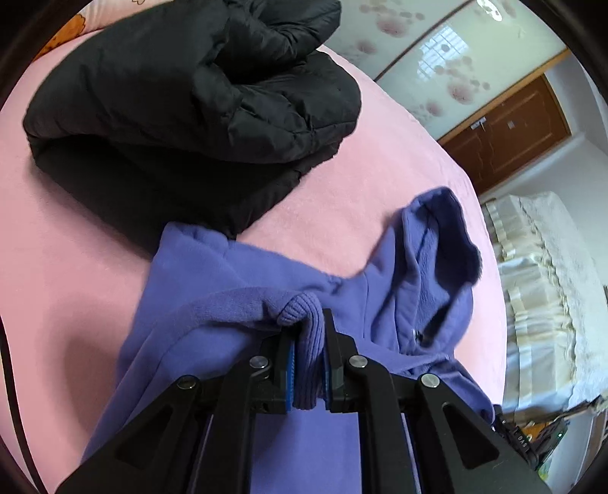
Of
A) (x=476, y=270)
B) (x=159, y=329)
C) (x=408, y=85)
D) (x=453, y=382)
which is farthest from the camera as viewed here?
(x=408, y=85)

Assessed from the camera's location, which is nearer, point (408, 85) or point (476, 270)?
point (476, 270)

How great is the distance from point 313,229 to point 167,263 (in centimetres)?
13.4

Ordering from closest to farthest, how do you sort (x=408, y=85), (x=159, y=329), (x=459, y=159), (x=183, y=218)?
(x=159, y=329) → (x=183, y=218) → (x=408, y=85) → (x=459, y=159)

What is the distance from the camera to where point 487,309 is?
0.460 meters

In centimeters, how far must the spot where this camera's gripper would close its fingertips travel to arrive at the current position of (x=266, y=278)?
3.7

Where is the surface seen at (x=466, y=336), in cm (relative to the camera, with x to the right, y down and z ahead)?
(29.1, 14.2, 32.6)

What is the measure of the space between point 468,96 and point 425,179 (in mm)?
1506

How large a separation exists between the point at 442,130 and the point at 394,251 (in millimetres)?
1844

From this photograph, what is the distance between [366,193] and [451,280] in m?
0.162

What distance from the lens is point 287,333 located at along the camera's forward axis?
0.311ft

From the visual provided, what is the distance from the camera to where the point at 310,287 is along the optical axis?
17.4 cm

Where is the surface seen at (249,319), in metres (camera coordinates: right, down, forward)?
(-0.025, 0.029, 0.104)

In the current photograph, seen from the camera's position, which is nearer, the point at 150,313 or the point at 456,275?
the point at 150,313

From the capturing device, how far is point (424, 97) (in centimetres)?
128.1

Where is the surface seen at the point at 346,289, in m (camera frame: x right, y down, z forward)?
(0.035, 0.027, 0.188)

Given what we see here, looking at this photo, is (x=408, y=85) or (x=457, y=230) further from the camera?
(x=408, y=85)

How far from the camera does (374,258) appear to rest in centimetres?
23.0

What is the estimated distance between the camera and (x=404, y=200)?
0.358m

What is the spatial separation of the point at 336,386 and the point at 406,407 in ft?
0.087

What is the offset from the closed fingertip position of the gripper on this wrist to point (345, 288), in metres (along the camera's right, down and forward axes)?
(0.034, -0.009, 0.057)

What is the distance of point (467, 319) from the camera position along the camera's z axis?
0.252 m

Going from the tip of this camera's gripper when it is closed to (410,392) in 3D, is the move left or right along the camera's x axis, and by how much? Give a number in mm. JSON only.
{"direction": "right", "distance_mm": 36}

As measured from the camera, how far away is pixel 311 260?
0.200m

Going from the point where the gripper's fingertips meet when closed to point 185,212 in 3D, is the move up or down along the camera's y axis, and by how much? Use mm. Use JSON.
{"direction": "up", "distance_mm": 63}

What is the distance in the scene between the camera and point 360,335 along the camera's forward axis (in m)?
0.179

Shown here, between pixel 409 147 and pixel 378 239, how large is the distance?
445 mm
